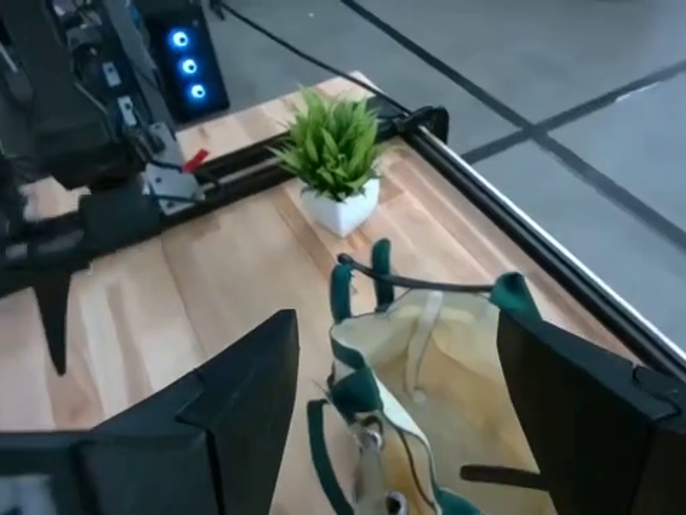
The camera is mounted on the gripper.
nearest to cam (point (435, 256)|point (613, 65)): Point (435, 256)
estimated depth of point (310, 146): 44.9 cm
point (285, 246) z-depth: 53.7 cm
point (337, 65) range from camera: 240.9 cm
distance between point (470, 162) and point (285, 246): 150.0 cm
